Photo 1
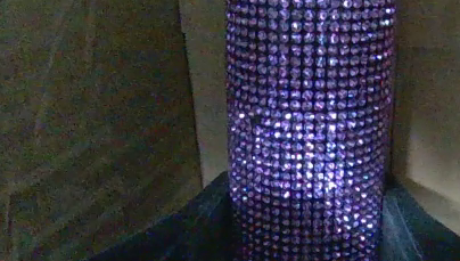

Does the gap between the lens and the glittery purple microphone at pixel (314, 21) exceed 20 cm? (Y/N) N
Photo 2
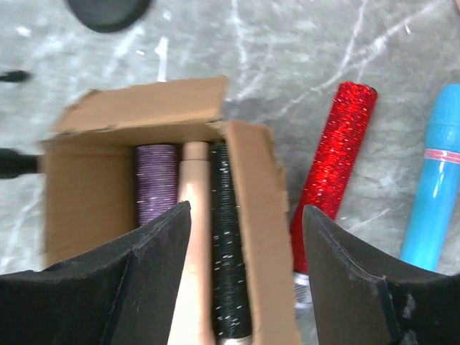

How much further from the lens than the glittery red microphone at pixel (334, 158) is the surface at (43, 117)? 11.1 cm
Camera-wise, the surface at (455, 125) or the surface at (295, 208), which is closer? the surface at (455, 125)
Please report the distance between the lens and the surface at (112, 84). 36.9 cm
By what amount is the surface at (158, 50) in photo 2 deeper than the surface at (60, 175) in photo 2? 11.3 cm
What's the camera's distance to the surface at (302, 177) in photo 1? 10.6 cm
